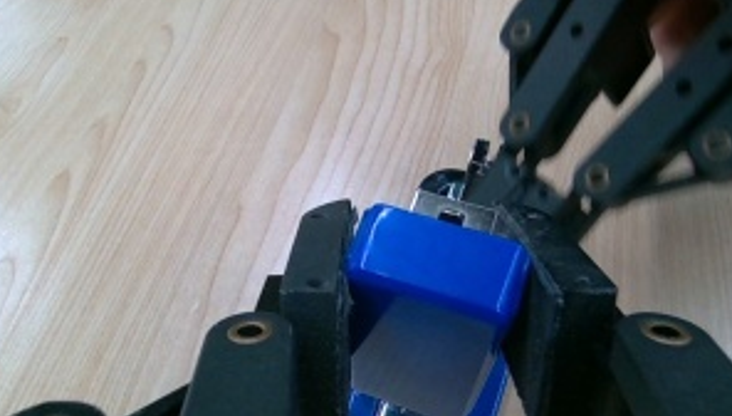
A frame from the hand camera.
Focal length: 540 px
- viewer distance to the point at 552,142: 13.4 cm
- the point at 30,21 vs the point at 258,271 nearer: The point at 258,271
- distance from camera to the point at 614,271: 21.8 cm
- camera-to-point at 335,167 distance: 25.8 cm
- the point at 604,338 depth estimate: 6.7 cm
